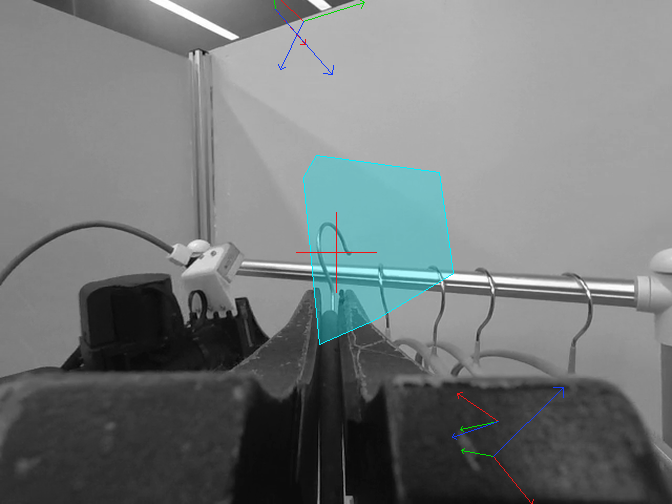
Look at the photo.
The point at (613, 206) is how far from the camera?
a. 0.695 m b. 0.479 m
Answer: b.
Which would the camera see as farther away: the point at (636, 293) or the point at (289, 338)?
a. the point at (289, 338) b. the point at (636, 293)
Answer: b.
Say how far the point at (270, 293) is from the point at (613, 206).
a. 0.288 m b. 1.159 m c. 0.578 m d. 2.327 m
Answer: c.
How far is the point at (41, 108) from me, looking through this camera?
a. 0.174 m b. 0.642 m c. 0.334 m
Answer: b.
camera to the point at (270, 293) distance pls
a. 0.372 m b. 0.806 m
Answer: b.
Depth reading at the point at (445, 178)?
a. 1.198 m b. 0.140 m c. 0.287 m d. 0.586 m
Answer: d.
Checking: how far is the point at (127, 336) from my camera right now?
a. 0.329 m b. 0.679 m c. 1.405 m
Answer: a.
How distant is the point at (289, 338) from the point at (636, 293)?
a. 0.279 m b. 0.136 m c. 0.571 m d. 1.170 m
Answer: a.
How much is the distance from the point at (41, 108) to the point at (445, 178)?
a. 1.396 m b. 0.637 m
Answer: b.
